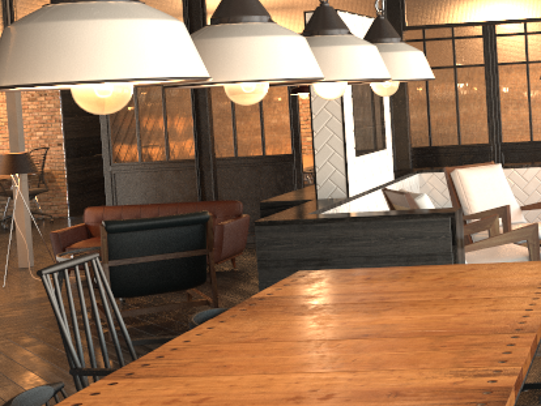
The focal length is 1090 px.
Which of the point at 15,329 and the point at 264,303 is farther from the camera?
the point at 15,329

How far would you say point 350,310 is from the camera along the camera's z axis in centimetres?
377

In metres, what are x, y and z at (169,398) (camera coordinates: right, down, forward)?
(-0.23, 0.48, 2.88)

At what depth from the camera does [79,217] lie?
1695 centimetres

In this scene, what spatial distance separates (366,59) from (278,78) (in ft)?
2.35

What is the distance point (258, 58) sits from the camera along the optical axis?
7.93 ft

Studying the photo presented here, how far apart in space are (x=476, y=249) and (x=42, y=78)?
5215mm

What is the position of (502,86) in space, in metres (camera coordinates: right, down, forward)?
(2.39, -1.20, 11.10)

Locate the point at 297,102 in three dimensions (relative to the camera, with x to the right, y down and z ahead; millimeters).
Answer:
(306, -1074, 11845)

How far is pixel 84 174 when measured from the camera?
57.4 ft

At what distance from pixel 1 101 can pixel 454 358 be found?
1507 cm

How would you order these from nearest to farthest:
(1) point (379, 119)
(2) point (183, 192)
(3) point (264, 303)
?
(3) point (264, 303), (1) point (379, 119), (2) point (183, 192)

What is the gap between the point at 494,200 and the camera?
28.2ft

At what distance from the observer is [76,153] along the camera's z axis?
56.8ft

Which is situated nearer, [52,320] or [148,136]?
[52,320]

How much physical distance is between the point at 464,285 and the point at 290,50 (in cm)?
180

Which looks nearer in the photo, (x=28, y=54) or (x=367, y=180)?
(x=28, y=54)

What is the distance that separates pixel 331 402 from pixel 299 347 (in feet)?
2.05

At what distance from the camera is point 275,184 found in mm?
12045

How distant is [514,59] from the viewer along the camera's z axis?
11030mm

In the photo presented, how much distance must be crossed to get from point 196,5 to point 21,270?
10.2ft

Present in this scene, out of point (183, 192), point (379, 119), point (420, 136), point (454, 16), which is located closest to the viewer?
point (379, 119)

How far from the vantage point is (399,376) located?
282 centimetres
